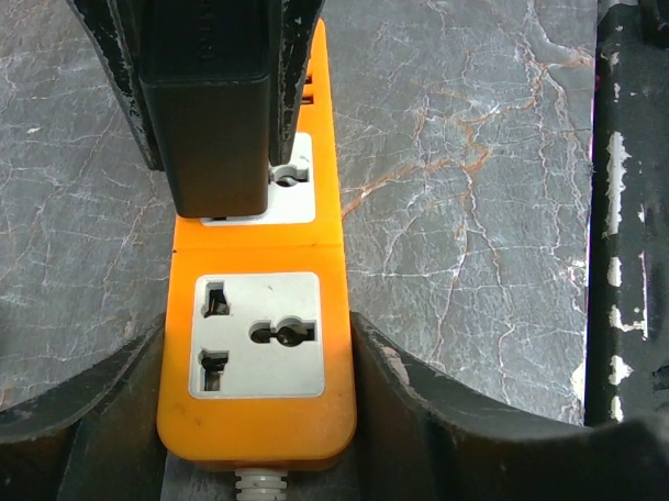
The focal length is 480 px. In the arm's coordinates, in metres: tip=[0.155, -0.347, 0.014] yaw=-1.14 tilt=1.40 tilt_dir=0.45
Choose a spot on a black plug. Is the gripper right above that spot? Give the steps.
Black plug: at (210, 143)
Spot straight below the gripper: (261, 324)
Error right in the picture ≈ -0.004 m
Error up in the picture ≈ 0.020 m
Picture right, in the arm's axes = (cos(yaw), sin(yaw)) = (cos(-1.14), sin(-1.14)) = (0.418, -0.909)
Picture up, in the arm's axes = (-sin(yaw), cos(yaw)) = (0.909, 0.418)
Move = error right × picture right + error up × picture up = -0.004 × (0.418, -0.909) + 0.020 × (0.909, 0.418) = (0.017, 0.012) m
Target = tip + move = (0.155, -0.347) + (0.017, 0.012) = (0.172, -0.335) m
Distance to move = √(0.017² + 0.012²) = 0.021 m
Lined up (within 0.02 m)? 0.021 ≥ 0.02, so no
